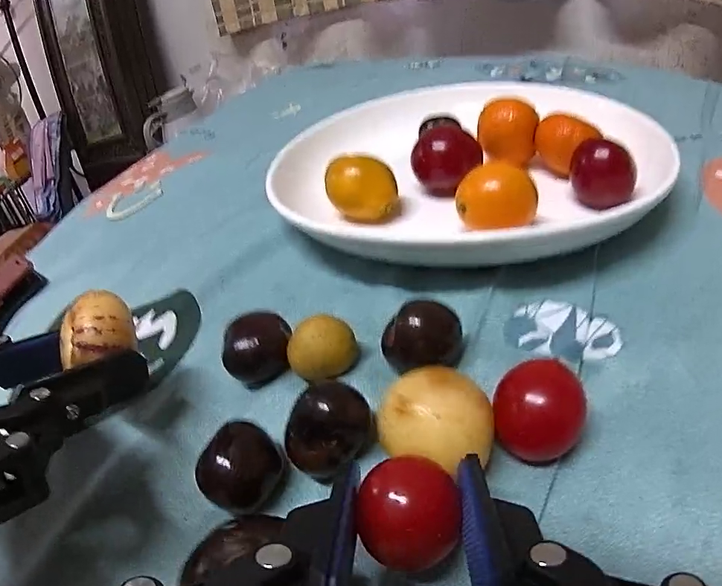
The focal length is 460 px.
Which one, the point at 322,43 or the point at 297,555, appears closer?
the point at 297,555

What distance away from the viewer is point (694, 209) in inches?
8.35

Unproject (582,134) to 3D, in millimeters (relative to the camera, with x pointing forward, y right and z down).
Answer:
(235, 126, -97)

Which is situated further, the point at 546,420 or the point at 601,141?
the point at 601,141

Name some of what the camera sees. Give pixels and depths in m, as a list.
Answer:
- red cherry tomato (408, 513): 0.098 m
- pale yellow fruit (435, 422): 0.122 m

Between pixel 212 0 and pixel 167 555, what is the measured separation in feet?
4.63

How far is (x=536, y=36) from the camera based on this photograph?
88.0cm

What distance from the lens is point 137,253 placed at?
314 mm

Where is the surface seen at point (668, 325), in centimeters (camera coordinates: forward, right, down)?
(15.6, 12.4, 1.0)

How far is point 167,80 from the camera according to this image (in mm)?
1490

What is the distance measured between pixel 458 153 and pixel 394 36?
992 mm

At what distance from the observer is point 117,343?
0.16m

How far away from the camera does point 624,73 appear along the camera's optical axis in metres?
0.43

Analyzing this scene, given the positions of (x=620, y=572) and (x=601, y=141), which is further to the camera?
(x=601, y=141)

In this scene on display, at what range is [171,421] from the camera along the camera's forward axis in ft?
0.60

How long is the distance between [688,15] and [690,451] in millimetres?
1019

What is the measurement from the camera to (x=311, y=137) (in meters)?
0.33

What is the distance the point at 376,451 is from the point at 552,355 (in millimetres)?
76
